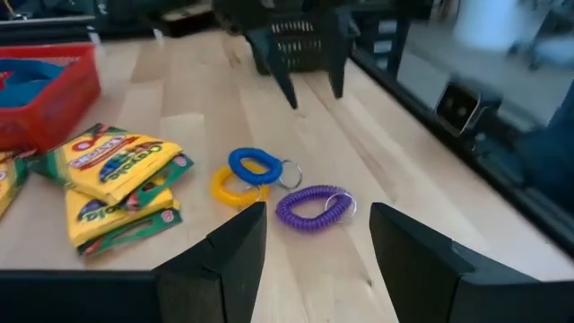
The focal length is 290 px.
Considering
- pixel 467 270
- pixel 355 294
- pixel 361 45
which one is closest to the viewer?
pixel 467 270

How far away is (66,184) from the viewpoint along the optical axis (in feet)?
0.724

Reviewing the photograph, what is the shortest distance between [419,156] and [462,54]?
275.2 centimetres

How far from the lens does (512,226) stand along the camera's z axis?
21.5 cm

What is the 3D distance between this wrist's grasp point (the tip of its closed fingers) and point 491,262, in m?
0.057

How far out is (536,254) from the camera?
0.197m

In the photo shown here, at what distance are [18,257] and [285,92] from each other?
0.212 meters

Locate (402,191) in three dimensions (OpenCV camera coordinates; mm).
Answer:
(94, 23, 242)

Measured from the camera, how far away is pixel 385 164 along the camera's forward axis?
267 millimetres

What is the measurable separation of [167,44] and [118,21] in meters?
0.105

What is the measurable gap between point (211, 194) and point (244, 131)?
91 millimetres

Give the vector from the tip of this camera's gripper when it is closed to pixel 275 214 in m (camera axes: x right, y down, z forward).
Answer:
(-0.021, 0.020, 0.114)

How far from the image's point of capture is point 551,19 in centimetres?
236.7

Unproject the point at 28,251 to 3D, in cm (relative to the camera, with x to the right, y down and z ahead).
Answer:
(-17.9, 6.0, 19.7)

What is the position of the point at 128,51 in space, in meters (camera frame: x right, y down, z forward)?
(-0.261, -0.182, 0.466)

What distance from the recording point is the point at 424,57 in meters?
2.403

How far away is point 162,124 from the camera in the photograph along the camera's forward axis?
314 mm

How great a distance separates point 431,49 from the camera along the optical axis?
2.536 metres

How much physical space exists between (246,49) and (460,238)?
407 millimetres

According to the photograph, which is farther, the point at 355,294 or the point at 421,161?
the point at 421,161

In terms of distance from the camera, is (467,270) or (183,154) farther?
(183,154)

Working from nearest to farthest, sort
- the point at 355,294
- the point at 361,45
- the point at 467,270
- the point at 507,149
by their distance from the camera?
the point at 467,270 → the point at 355,294 → the point at 507,149 → the point at 361,45

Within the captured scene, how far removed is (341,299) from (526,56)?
3.162 metres

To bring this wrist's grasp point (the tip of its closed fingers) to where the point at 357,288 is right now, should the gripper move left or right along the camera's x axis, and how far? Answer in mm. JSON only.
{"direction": "right", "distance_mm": 32}

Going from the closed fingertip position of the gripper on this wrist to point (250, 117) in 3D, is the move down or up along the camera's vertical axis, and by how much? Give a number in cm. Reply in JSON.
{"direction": "up", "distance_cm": 7.0}

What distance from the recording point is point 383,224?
0.094 meters
